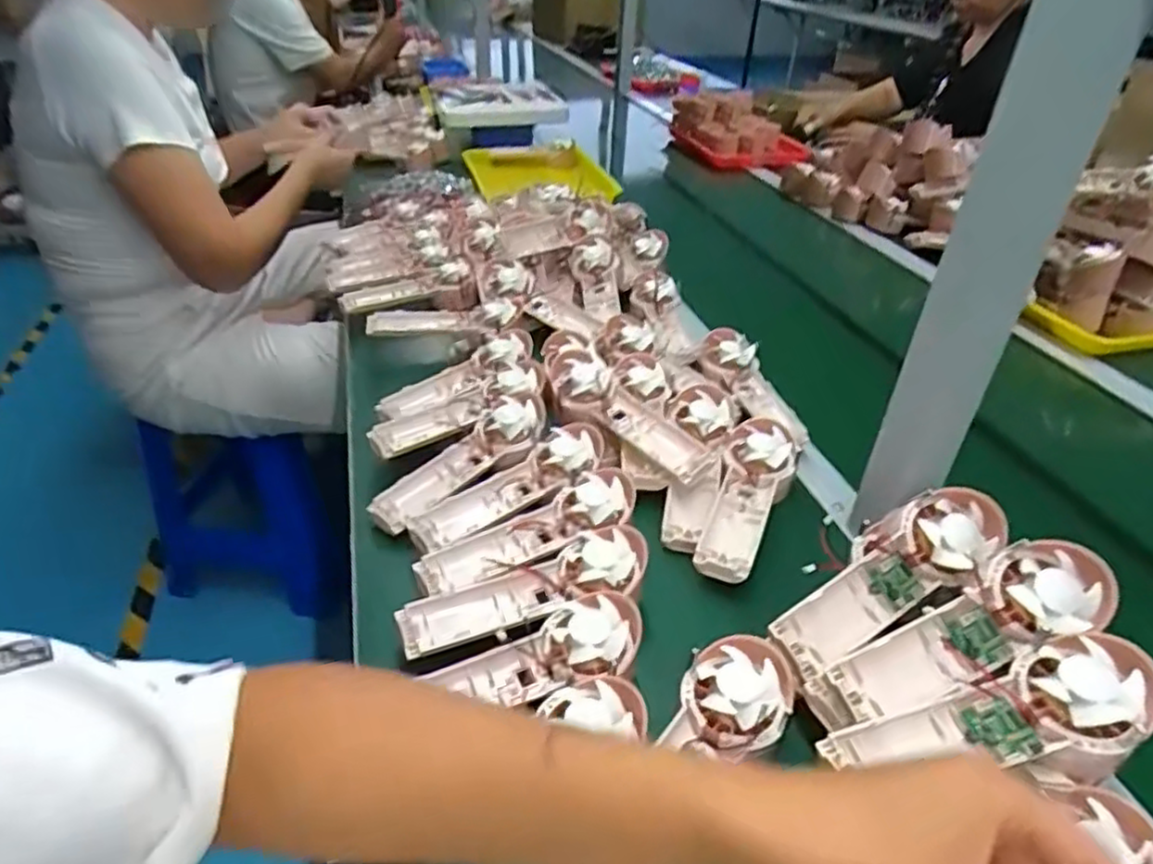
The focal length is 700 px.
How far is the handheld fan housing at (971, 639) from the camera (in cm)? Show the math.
Edge pixels: (831, 685), (1107, 563)
Real size ~ 17.9 cm
Size in pixels = sqrt((1107 - 831)**2 + (685 - 563)**2) = 302 px
Distance from the camera = focal length * real size / size in pixels = 700 * 17.9 / 302 = 41.5 cm
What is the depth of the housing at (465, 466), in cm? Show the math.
Edge pixels: (382, 530), (542, 400)
Real size ~ 18.2 cm
Size in pixels = sqrt((542 - 382)**2 + (530 - 400)**2) = 206 px
Distance from the camera = focal length * real size / size in pixels = 700 * 18.2 / 206 = 61.8 cm
